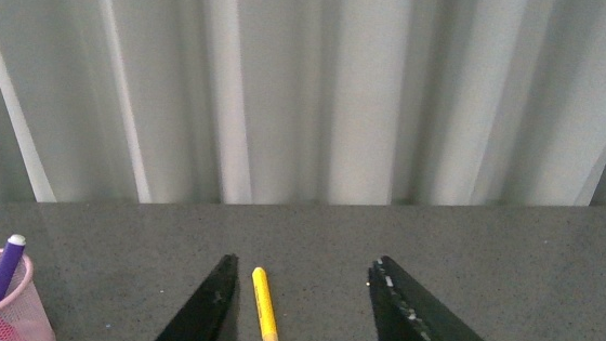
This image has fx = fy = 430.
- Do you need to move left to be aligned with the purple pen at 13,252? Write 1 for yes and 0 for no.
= 1
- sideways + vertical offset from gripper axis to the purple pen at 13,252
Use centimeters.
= left by 22.9; down by 18.1
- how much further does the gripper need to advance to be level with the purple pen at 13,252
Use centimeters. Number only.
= 21.5
